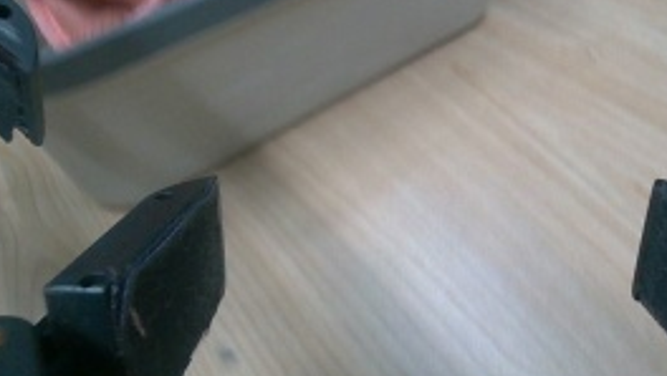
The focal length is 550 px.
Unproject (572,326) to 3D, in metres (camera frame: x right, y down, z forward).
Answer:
(0.086, 0.050, 0.192)

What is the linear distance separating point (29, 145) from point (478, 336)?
9.81 inches

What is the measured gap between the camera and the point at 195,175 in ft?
0.874

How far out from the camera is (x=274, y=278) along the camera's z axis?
225mm

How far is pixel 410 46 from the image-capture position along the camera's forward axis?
295 millimetres

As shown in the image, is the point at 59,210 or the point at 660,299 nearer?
the point at 660,299

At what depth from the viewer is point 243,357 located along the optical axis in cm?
20.5

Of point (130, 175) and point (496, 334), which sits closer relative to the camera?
point (496, 334)

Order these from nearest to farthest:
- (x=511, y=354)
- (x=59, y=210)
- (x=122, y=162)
(x=511, y=354) < (x=122, y=162) < (x=59, y=210)

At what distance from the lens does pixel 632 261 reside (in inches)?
8.04

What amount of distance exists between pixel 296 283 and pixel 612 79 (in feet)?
0.627

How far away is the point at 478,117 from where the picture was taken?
26.8 cm

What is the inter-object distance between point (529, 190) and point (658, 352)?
0.081 m

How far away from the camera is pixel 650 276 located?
86 mm

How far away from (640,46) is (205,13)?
0.229m

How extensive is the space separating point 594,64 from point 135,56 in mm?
225

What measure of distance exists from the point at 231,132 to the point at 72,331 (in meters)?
0.200

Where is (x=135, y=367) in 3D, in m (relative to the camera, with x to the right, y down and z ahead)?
(-0.024, 0.021, 0.067)

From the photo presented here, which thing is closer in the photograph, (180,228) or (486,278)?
(180,228)

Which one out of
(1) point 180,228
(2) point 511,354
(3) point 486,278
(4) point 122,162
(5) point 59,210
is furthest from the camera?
(5) point 59,210

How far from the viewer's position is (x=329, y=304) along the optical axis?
0.213 meters

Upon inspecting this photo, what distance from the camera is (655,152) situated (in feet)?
0.778

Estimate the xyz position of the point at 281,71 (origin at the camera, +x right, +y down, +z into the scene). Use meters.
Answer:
(-0.023, -0.053, 0.253)
